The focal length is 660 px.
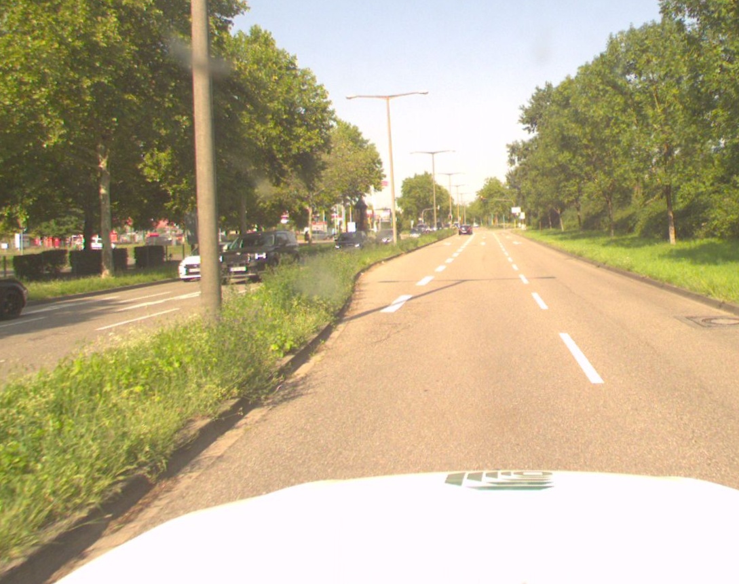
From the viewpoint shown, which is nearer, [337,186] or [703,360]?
[703,360]

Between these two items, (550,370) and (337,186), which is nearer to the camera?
(550,370)

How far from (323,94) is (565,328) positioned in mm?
33402

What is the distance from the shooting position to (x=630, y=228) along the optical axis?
45848 millimetres

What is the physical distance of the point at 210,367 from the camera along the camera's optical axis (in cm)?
599

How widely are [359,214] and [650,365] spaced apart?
74008mm

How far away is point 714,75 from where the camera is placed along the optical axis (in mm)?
13605

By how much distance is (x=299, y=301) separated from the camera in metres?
10.0

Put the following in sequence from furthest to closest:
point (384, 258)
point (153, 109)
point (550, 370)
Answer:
point (384, 258) → point (153, 109) → point (550, 370)

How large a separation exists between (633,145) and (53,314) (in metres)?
21.7

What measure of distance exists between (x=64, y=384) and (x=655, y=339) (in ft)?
21.7

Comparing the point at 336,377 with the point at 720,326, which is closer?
the point at 336,377

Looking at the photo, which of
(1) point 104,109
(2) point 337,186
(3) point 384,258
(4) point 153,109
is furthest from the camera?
(2) point 337,186

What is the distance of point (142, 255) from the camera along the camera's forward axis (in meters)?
46.3

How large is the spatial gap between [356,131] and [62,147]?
45.2 m

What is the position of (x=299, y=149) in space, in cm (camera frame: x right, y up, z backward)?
(-407, 883, -4197)

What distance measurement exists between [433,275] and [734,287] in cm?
1180

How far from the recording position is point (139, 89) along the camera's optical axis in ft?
85.3

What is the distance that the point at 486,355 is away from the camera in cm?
769

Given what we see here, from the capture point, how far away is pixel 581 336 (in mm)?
8827

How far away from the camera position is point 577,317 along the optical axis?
34.8 ft

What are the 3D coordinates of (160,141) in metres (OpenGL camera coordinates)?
(-9.25, 6.91, -31.88)

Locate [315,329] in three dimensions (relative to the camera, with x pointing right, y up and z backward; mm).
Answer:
(-655, -483, -9331)
